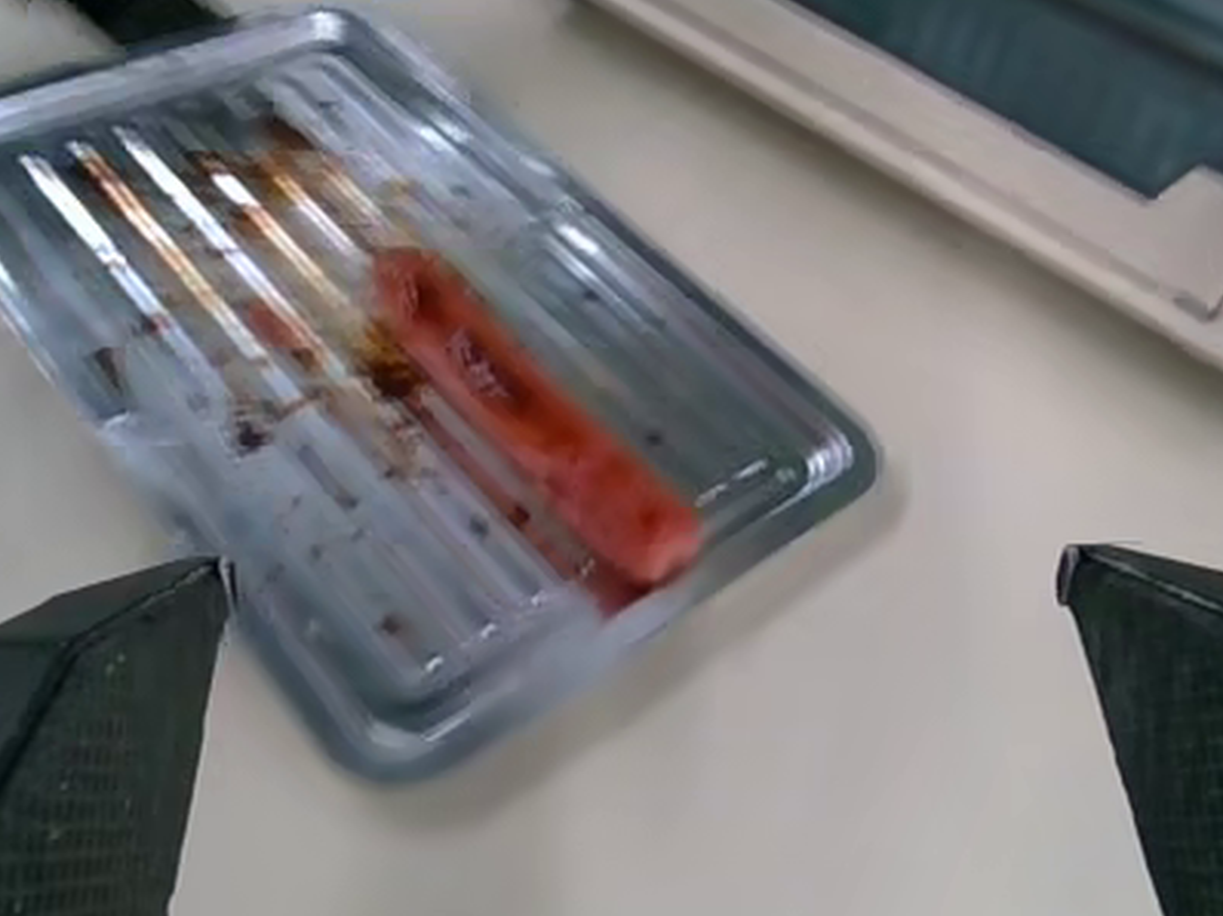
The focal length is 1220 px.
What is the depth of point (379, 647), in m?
0.235
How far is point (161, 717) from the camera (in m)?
0.087
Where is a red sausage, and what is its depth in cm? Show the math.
Pixel: (594, 481)
Edge pixels: (498, 446), (557, 387)
Size in pixels = √((557 - 498)² + (446 - 387)²) = 83 px
Real size ≈ 1.8 cm
Distance from the camera = focal length · real size / size in pixels = 1220 · 1.8 / 83 = 26.5 cm
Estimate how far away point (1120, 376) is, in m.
0.309
